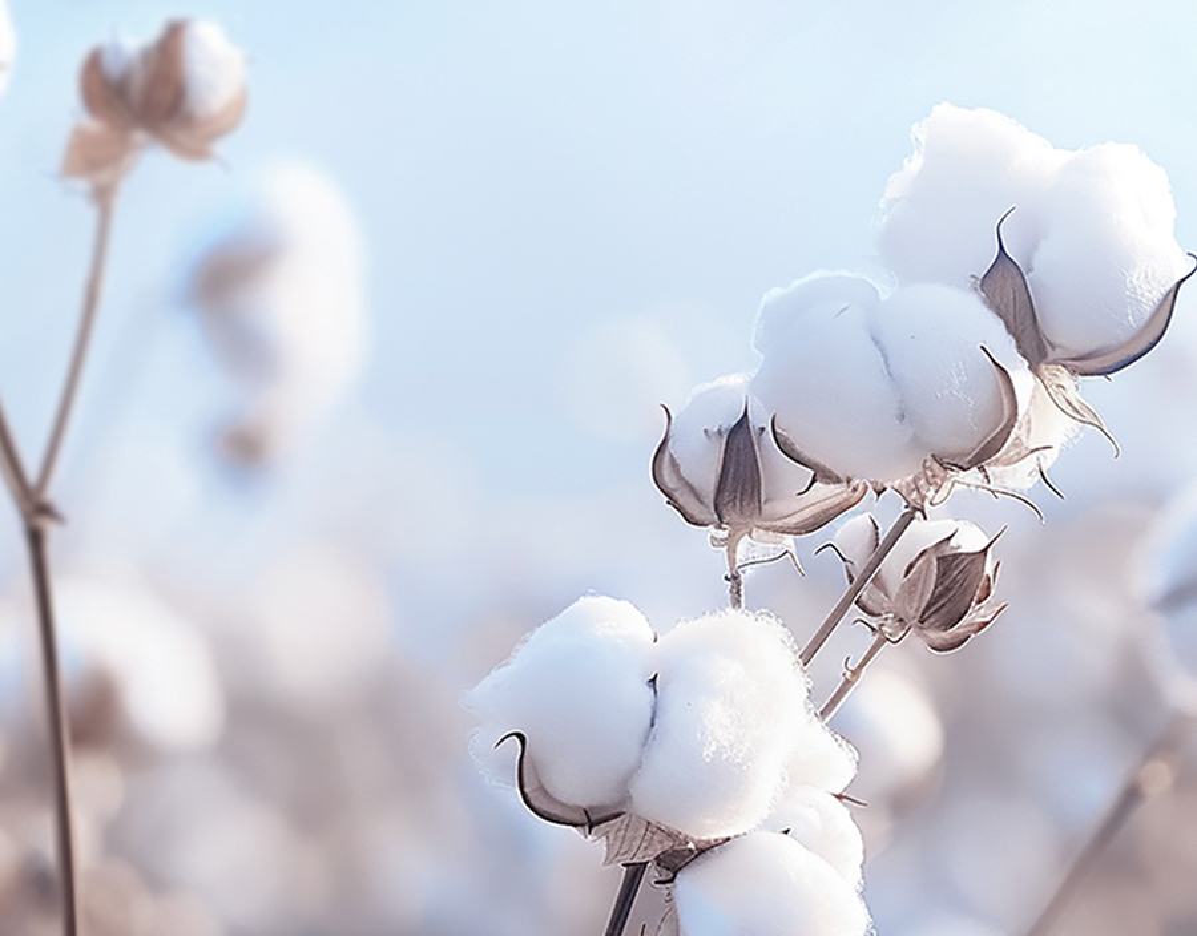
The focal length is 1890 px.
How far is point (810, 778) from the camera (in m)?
0.47
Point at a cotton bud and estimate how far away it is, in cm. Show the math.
Pixel: (886, 378)
Endpoints: (761, 354), (1019, 402)
Size in the image = √((1019 - 761)² + (402 - 354)²) = 262 px
True size ≈ 6.2 cm
Distance = focal length × true size / size in the image = 1890 × 6.2 / 262 = 44.7 cm
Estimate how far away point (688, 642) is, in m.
0.44
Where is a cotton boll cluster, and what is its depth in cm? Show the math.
Pixel: (657, 719)
Endpoints: (466, 701), (849, 754)
Size in the image = √((849 - 466)² + (754 - 701)²) = 387 px
True size ≈ 8.8 cm
Distance = focal length × true size / size in the image = 1890 × 8.8 / 387 = 43.0 cm
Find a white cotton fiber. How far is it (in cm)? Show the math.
Pixel: (1047, 232)
Endpoints: (898, 173), (1177, 277)
Size in the image = √((1177 - 898)² + (277 - 173)²) = 298 px
True size ≈ 7.4 cm
Distance = focal length × true size / size in the image = 1890 × 7.4 / 298 = 46.9 cm
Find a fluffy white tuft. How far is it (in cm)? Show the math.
Pixel: (573, 702)
Endpoints: (541, 779), (616, 601)
Size in the image = √((616 - 541)² + (779 - 601)²) = 193 px
True size ≈ 4.4 cm
Distance = focal length × true size / size in the image = 1890 × 4.4 / 193 = 43.1 cm
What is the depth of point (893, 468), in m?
0.45
